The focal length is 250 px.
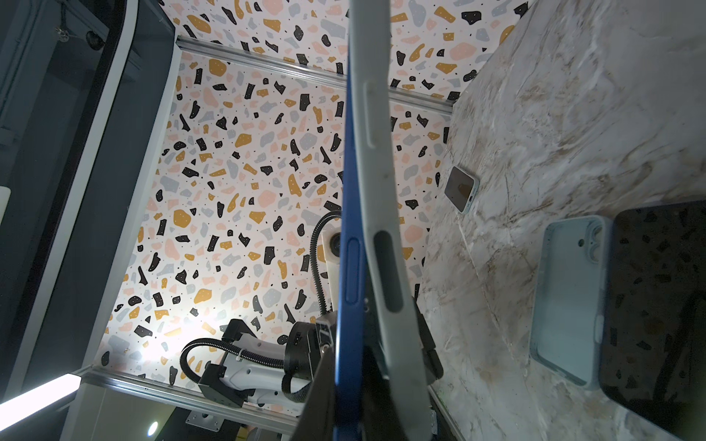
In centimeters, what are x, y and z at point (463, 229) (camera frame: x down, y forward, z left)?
(2.3, 53.2, -24.7)

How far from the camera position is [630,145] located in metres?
0.231

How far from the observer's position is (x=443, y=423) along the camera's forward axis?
1.404 ft

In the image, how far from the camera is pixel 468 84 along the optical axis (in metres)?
0.734

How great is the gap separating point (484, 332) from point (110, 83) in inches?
99.06

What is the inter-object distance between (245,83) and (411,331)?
1.005m

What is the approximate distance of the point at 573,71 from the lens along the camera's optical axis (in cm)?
32.1

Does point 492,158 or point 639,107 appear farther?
point 492,158

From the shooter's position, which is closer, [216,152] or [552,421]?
[552,421]

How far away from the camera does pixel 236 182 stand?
85.2 centimetres

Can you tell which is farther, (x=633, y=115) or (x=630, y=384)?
(x=633, y=115)

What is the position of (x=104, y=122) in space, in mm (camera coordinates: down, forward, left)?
(-630, 1730, 1704)

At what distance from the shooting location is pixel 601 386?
20.7 cm

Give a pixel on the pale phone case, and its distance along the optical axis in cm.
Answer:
[376, 191], 6.3 cm

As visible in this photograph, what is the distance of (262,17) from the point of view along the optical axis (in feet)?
2.284

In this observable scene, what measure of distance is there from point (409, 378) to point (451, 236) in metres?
0.564

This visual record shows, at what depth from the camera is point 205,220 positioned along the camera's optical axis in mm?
842

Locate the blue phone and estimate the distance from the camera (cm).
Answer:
[349, 268], 6.9 cm

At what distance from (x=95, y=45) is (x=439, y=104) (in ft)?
8.192
